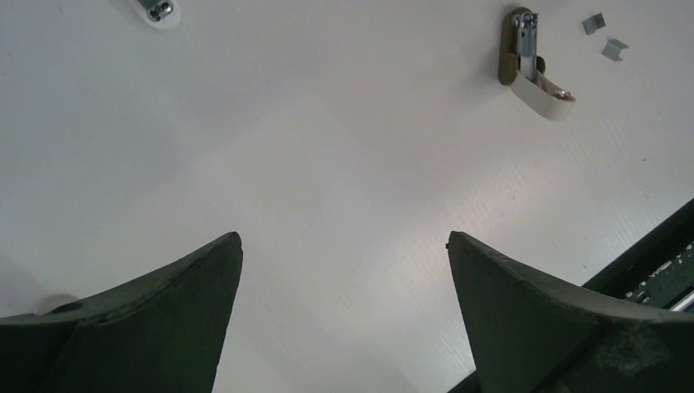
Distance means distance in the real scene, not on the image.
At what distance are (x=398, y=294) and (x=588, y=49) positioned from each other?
11.04 inches

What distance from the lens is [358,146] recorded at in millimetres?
296

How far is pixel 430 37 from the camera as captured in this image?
293 millimetres

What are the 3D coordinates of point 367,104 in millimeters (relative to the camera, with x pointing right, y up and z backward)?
(14, 79, -292)

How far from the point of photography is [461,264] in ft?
0.436

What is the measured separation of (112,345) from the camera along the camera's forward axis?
6.8 cm

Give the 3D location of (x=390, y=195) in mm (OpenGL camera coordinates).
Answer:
(35, 4, -306)

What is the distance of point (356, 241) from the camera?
30.6cm

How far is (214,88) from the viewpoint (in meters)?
0.272

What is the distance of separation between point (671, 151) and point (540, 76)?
182 millimetres

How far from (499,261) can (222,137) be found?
235 mm

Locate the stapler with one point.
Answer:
(527,62)

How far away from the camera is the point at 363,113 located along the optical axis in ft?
0.960

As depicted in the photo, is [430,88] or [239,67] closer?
[239,67]

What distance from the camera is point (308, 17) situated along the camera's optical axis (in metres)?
0.276

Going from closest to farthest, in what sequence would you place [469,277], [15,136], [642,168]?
[469,277]
[15,136]
[642,168]

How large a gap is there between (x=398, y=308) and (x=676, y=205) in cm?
30.5

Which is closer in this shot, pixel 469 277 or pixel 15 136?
pixel 469 277
